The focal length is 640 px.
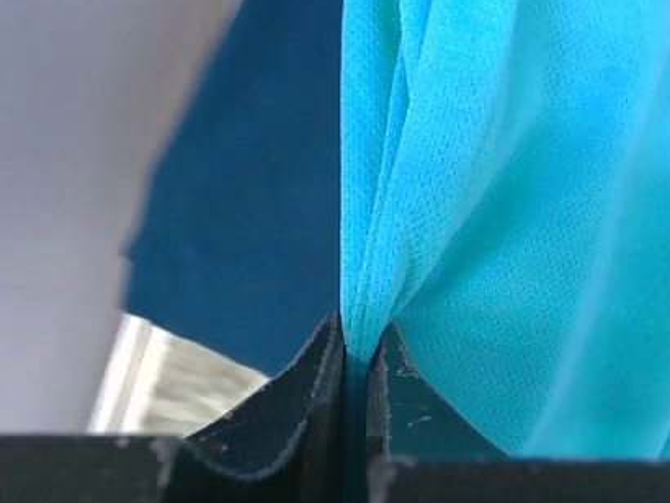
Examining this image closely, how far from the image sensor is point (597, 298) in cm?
17.8

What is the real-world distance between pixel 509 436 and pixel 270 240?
0.136 meters

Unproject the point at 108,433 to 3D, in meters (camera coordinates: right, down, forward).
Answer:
(-0.115, 0.093, 0.335)

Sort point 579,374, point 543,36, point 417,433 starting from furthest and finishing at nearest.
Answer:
1. point 579,374
2. point 543,36
3. point 417,433

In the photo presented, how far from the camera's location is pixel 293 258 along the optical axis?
265 millimetres

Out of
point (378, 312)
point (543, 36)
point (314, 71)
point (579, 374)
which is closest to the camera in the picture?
point (378, 312)

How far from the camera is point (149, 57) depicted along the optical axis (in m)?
0.309

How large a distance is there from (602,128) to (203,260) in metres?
0.167

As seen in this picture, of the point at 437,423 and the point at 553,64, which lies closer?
the point at 437,423

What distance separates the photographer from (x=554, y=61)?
159 mm

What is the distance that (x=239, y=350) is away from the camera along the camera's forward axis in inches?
10.47

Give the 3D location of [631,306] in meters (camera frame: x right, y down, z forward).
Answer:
(0.091, 0.017, 0.188)

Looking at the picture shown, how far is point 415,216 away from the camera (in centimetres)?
13.1

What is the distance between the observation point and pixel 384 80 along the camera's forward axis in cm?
15.3

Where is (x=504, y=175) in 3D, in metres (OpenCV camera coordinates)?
(0.043, -0.019, 0.159)

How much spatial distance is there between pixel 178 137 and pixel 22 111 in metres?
0.059

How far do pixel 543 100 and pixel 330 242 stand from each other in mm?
120

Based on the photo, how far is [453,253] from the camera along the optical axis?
0.513ft

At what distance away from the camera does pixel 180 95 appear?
13.14 inches

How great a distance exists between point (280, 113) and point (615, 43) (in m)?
0.140

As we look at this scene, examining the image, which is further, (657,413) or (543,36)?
(657,413)

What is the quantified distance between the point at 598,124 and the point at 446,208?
62mm
